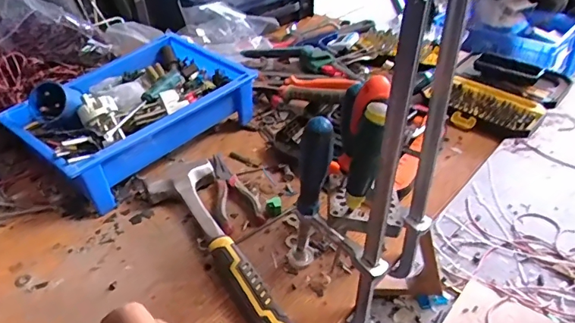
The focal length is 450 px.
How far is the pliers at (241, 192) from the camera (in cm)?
61.3
